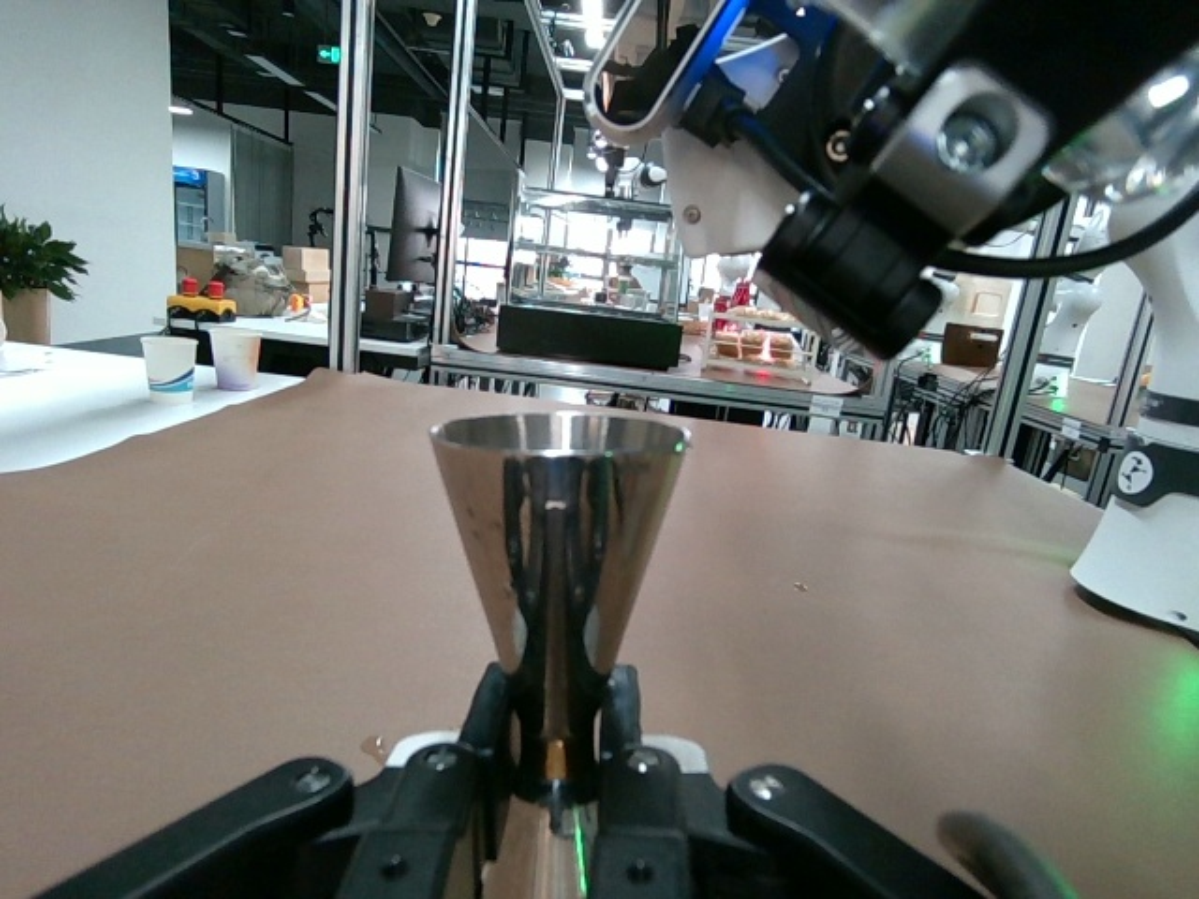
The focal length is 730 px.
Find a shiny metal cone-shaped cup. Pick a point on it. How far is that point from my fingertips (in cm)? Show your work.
Where the fingertips would meet: at (559, 731), depth ≈ 16.4 cm
Shiny metal cone-shaped cup: at (559, 495), depth ≈ 10.6 cm
Forward = object depth - fingertip depth = 10.6 - 16.4 = -5.8 cm
Right of the fingertips ≈ 0.4 cm
Down from the fingertips ≈ -5.7 cm
Straight-line distance = sqrt(forward^2 + right^2 + down^2) = sqrt((-5.8)^2 + 0.4^2 + (-5.7)^2) = 8.1 cm
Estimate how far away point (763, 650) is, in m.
0.482
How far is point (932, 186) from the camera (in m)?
0.171
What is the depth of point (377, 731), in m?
0.352
